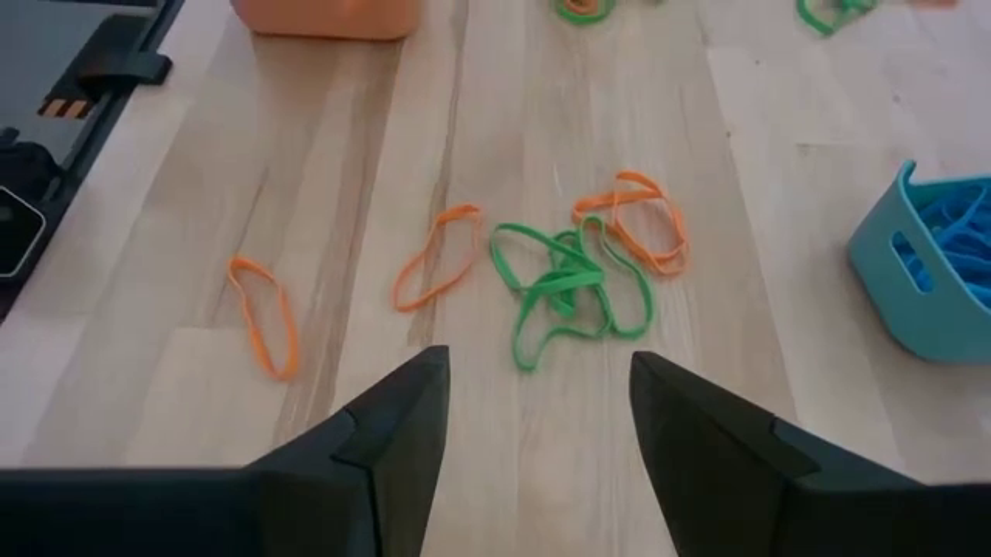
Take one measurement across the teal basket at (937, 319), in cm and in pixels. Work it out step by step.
Real span ~ 9.6 cm
Edges: (919, 184), (919, 356)
Span in pixels = 356 - 184 = 172 px
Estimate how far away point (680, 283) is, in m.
0.286
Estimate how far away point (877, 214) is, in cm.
26.5
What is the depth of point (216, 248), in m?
0.291
